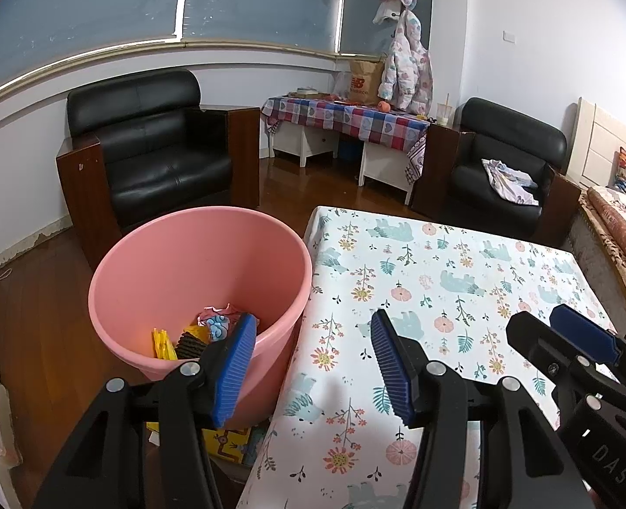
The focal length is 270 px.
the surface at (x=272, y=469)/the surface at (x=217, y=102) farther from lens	surface at (x=217, y=102)
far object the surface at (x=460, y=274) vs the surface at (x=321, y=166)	surface at (x=321, y=166)
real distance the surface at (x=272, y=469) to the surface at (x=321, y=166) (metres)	2.1
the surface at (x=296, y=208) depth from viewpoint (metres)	1.5
